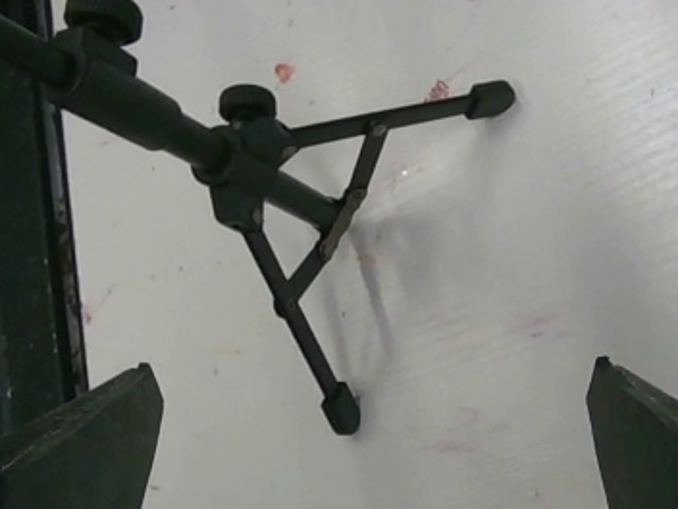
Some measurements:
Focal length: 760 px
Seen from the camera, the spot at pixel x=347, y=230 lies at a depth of 14.1 in.
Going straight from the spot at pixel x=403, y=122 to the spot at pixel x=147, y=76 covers 8.3 in.
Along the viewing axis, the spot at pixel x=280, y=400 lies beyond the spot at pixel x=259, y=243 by 2.7 in.
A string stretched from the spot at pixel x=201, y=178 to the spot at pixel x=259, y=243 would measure 1.3 in.
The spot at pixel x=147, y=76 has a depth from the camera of 17.9 in.
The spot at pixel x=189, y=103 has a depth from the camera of 17.0 in.
